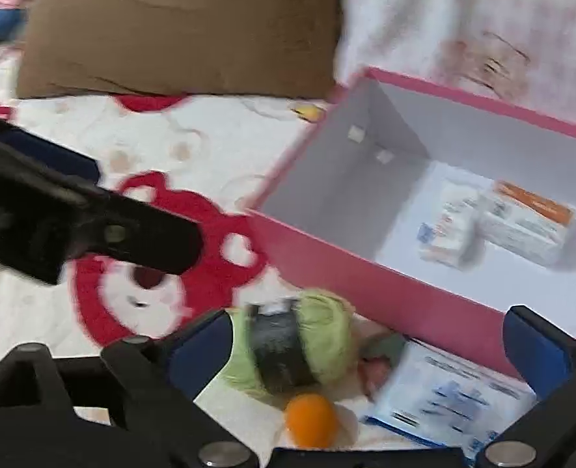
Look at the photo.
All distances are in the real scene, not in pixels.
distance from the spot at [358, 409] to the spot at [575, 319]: 20.3 centimeters.
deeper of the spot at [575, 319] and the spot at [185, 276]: The spot at [185, 276].
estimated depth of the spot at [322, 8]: 53.2 centimeters.
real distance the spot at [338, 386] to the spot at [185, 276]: 19.2 centimeters.
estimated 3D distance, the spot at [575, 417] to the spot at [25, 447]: 8.1 centimeters.
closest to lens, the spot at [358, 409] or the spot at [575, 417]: The spot at [575, 417].
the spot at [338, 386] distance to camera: 39.0 centimeters.
